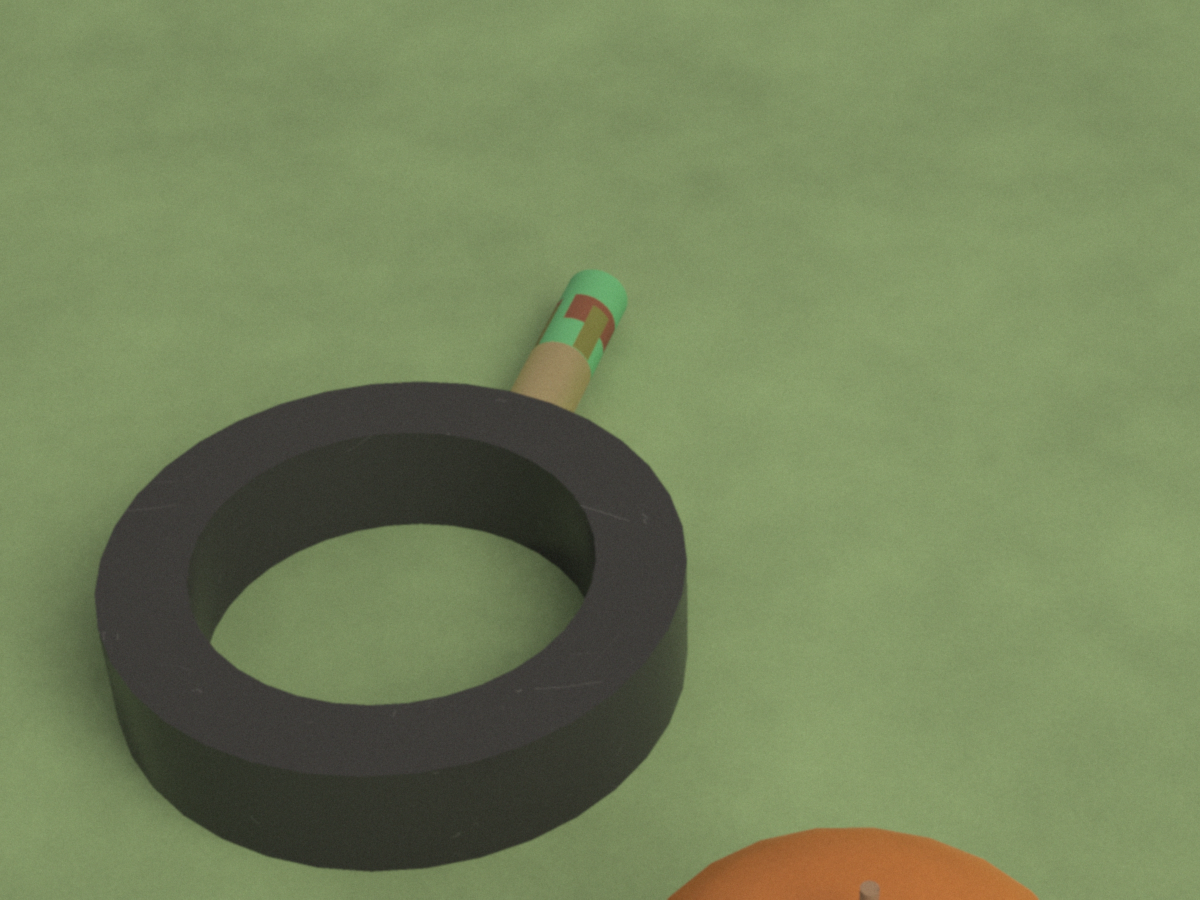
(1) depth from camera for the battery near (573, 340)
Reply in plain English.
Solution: Maybe 50.2 cm.
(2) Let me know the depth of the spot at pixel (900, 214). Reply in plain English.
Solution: The spot at pixel (900, 214) sits about 56.2 cm away.
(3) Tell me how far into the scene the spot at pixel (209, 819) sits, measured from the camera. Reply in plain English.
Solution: Its depth is about 41.1 cm.
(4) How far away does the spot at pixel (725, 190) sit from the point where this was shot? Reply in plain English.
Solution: Estimated at 57.3 cm.
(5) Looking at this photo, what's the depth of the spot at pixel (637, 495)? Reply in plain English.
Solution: Maybe 44.5 cm.
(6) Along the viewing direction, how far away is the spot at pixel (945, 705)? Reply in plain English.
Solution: The spot at pixel (945, 705) sits about 43.3 cm away.
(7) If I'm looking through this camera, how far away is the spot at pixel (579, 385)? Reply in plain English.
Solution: The camera is 49.7 cm from the spot at pixel (579, 385).
